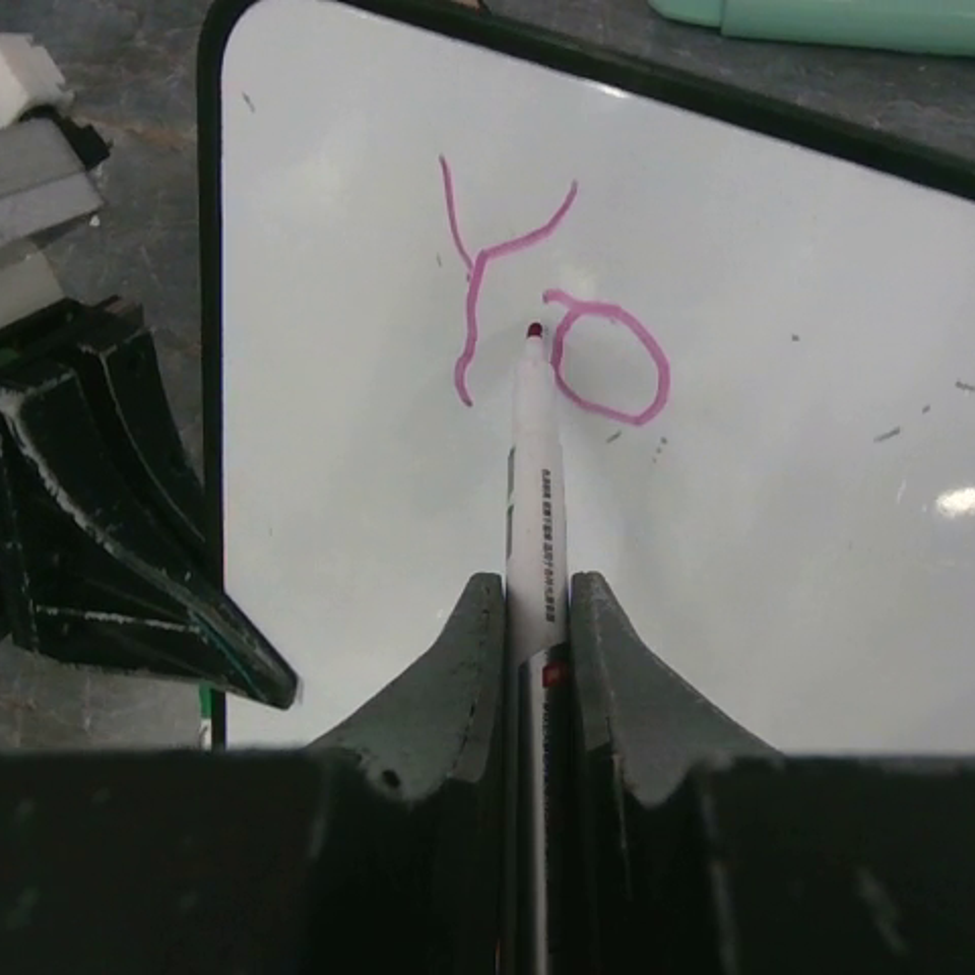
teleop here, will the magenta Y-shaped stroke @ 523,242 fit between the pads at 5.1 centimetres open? Yep.
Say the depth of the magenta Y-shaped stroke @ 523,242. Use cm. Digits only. 18.1
